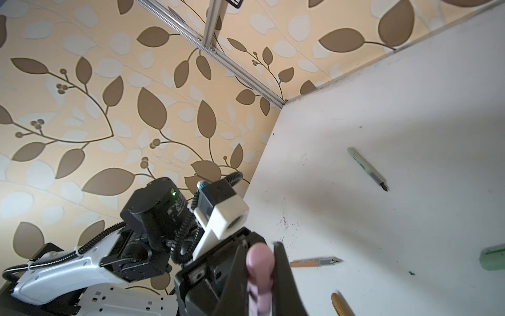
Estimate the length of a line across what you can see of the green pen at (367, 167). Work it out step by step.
True size ≈ 11.5 cm
Edges: (348, 147), (388, 189)
Size in the image = √((388 − 348)² + (189 − 147)²) = 58 px
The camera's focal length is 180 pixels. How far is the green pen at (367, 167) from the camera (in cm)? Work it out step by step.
Distance = focal length × true size ÷ size in the image = 180 × 11.5 ÷ 58 = 35.7 cm
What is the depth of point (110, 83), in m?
0.64
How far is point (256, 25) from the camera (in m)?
0.56
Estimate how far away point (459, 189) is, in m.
0.22
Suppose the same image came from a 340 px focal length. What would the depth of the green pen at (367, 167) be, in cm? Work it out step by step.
Distance = focal length × true size ÷ size in the image = 340 × 11.5 ÷ 58 = 67.4 cm
